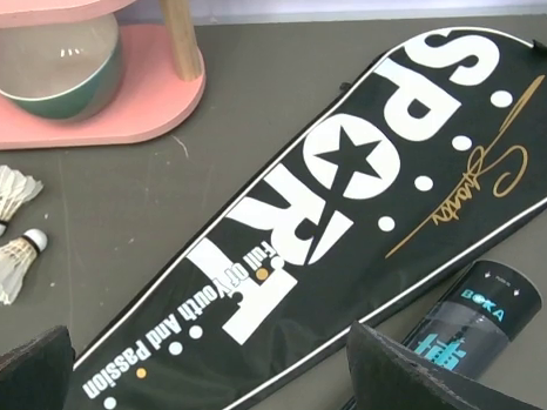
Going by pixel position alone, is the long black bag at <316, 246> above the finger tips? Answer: Yes.
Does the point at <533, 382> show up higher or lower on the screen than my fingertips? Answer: The point at <533, 382> is lower in the frame.
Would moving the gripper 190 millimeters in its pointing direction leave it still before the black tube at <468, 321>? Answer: no
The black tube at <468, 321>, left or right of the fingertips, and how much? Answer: Looks like 20.7 centimeters right.
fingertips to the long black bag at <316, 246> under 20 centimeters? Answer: no
